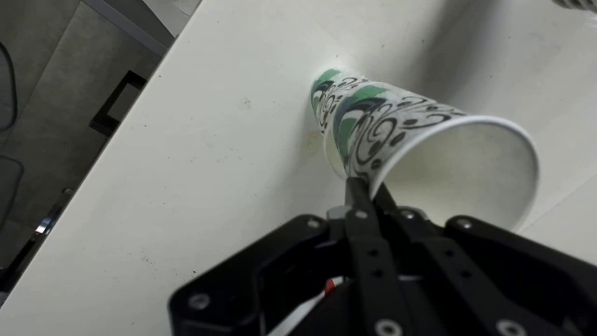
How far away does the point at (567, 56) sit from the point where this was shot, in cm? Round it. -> Depth: 40 centimeters.
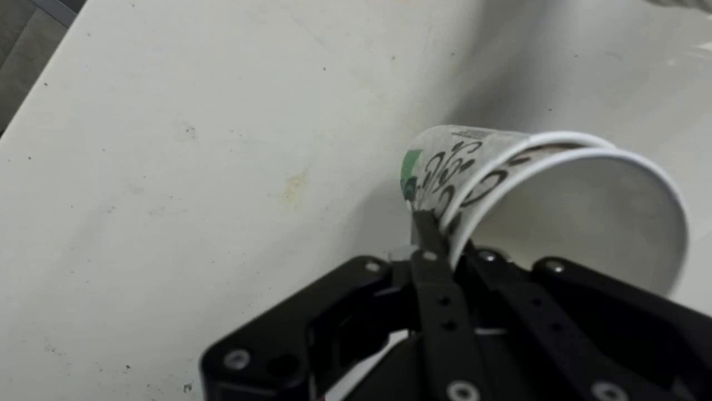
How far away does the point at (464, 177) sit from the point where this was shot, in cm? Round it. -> Depth: 15 centimeters.
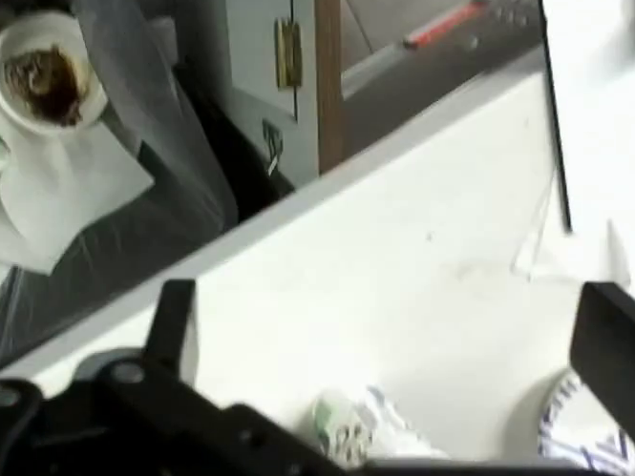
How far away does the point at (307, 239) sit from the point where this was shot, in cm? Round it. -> Depth: 51 centimeters.
